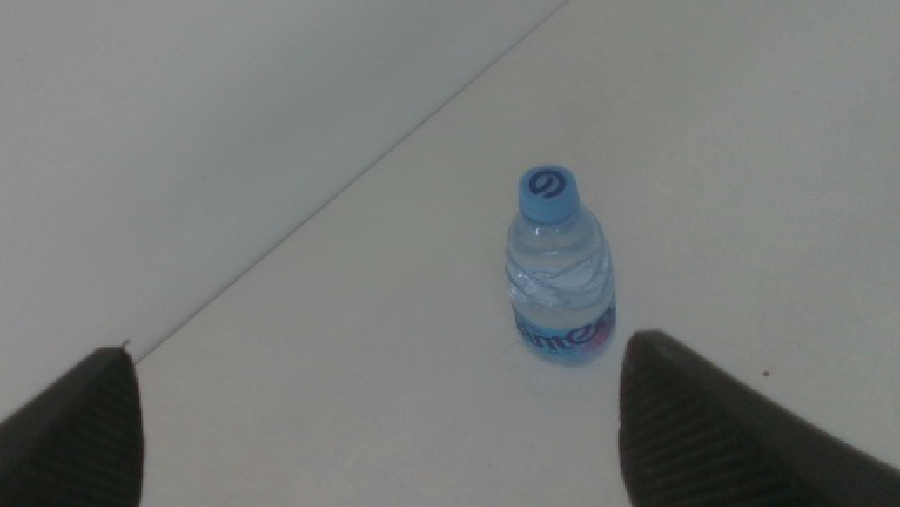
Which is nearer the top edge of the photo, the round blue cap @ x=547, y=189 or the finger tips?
The round blue cap @ x=547, y=189

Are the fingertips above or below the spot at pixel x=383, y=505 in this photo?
Above

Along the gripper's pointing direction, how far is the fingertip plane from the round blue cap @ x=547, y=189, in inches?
Approximately 11.6 inches

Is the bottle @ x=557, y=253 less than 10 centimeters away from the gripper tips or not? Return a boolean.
False

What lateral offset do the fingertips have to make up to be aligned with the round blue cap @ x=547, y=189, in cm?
Right: 10.0 centimeters

